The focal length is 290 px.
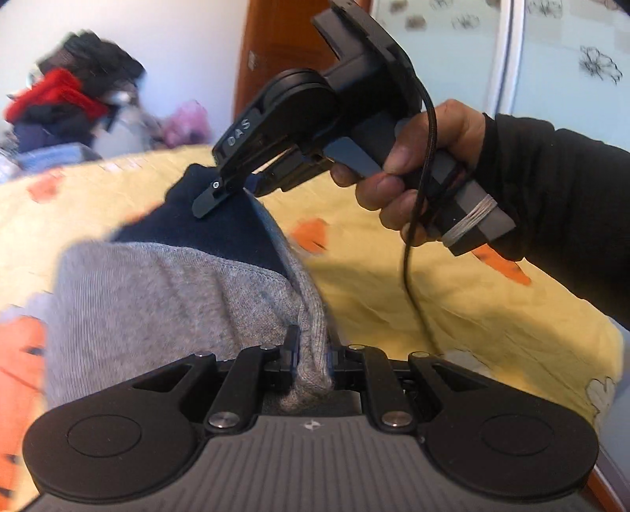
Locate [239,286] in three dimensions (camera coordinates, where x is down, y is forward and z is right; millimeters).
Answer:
(13, 157, -39)

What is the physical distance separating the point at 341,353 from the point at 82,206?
1.488 ft

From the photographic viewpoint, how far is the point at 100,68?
1.165 metres

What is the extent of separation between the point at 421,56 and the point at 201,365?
1.220 metres

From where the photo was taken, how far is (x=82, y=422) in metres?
0.045

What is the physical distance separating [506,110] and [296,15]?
203.1cm

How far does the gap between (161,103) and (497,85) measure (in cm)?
215.4

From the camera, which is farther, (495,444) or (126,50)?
(126,50)

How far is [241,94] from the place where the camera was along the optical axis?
1996 mm

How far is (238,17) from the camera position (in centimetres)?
163.3

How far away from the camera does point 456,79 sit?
30.11 inches

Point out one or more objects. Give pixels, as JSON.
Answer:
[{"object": "small knit garment", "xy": [158, 292]}, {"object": "black cable", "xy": [406, 264]}]

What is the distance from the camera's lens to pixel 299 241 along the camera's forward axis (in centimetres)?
33.3

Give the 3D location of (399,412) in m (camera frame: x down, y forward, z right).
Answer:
(0.036, 0.061, 0.021)

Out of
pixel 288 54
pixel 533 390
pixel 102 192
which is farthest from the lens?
pixel 288 54

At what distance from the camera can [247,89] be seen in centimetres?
199.7

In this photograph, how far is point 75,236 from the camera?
28.4 centimetres

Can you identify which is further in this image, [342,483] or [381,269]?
[381,269]
